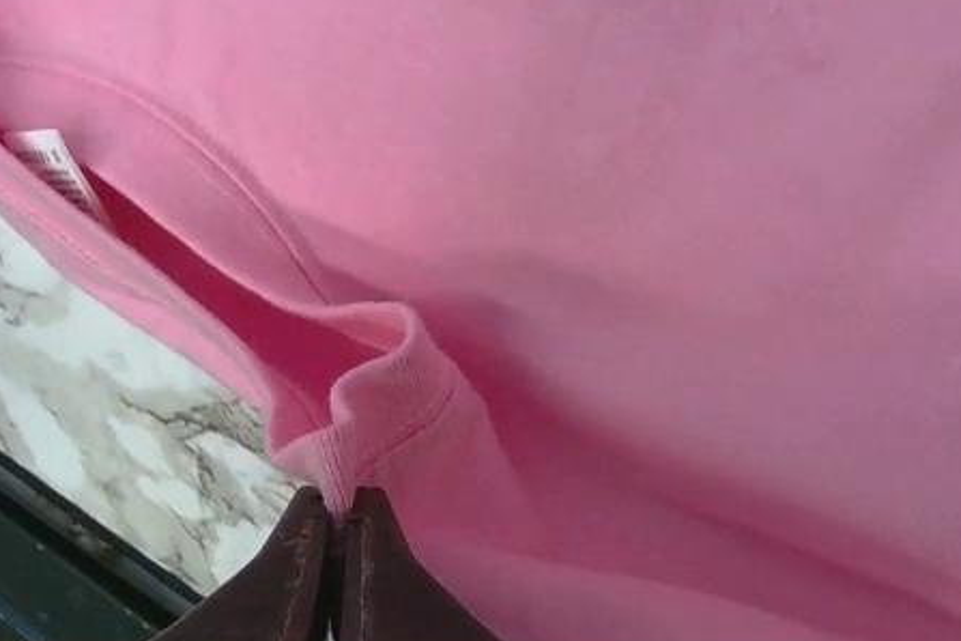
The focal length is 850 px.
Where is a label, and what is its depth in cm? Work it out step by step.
Pixel: (41, 149)
Endpoints: (23, 131), (107, 214)
Span in the image = sqrt((107 - 23)^2 + (214 - 131)^2) = 118 px
True span ≈ 2.8 cm
Depth = focal length * true span / span in the image = 850 * 2.8 / 118 = 20.2 cm
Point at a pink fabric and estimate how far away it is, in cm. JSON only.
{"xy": [611, 214], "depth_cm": 14.5}
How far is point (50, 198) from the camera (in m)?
0.196
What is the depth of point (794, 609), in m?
0.157
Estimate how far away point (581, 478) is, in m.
0.171
